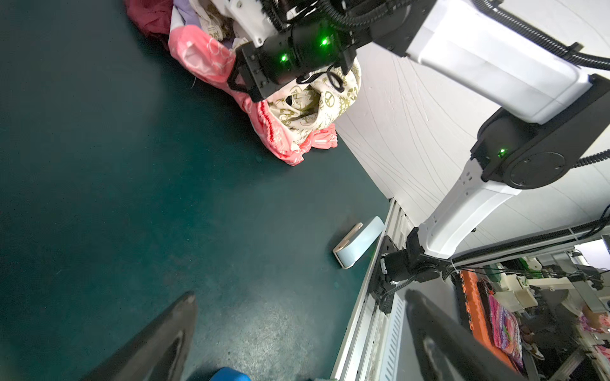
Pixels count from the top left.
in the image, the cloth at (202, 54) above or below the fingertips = Above
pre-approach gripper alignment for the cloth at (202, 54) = Left by 157 mm; up by 110 mm
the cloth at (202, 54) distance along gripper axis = 335 mm
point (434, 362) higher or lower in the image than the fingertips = Lower
